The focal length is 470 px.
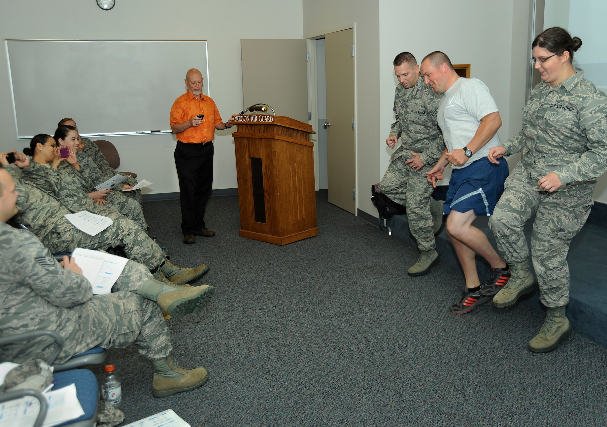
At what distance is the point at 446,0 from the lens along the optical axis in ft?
15.5

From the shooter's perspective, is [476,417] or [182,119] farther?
[182,119]

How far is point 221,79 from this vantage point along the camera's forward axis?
673 centimetres

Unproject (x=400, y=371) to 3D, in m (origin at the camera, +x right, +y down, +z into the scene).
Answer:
(0.49, 0.80, 2.42)

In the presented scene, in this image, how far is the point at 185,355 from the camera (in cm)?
264

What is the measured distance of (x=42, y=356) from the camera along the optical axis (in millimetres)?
1765

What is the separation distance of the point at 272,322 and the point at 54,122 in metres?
4.93

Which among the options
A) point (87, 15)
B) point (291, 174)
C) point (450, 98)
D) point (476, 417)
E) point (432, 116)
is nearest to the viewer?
point (476, 417)

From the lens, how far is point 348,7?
5.26 m

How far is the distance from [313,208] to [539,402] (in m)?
2.96

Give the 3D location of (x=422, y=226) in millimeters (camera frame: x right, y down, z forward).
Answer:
(915, 100, 3640)

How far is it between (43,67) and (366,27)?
4.23 metres

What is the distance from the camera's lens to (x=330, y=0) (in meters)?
5.74

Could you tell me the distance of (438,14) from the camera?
15.5 feet

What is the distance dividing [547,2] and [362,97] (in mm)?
1904

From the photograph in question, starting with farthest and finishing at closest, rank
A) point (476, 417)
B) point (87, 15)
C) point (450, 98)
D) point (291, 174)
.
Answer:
point (87, 15)
point (291, 174)
point (450, 98)
point (476, 417)

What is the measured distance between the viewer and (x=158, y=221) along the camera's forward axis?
18.4ft

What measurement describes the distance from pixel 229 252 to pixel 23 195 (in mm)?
1890

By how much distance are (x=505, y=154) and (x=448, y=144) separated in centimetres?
40

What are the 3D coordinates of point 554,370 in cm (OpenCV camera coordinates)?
(124, 78, 236)

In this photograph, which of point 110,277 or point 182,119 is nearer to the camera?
point 110,277

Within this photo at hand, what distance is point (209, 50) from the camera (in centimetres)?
661

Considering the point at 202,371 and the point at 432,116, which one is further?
the point at 432,116
